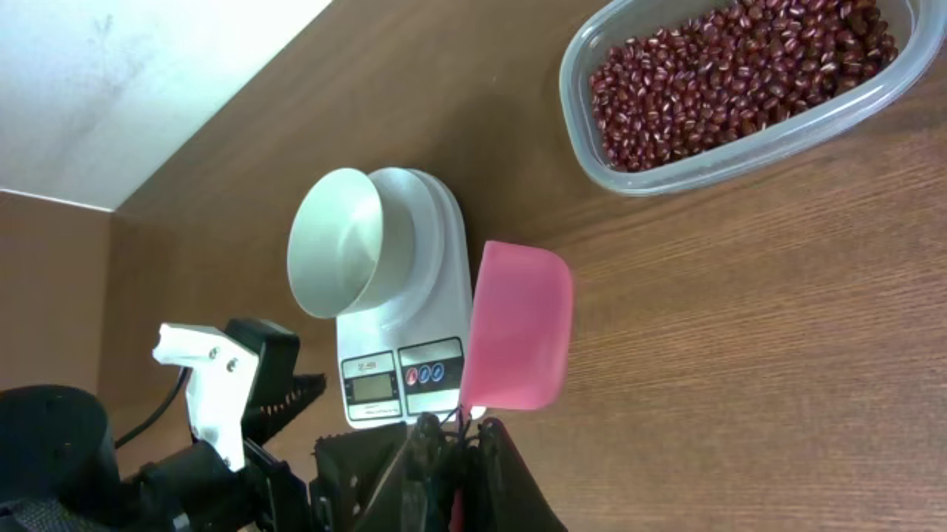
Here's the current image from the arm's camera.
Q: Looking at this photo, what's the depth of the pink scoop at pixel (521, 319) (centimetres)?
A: 10.4 centimetres
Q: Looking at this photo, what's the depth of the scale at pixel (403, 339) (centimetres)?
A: 40.0 centimetres
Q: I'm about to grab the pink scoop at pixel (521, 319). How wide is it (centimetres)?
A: 2.2 centimetres
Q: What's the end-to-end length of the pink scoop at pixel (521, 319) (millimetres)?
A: 36 millimetres
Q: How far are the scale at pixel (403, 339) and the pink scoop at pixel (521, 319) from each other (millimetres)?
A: 308 millimetres
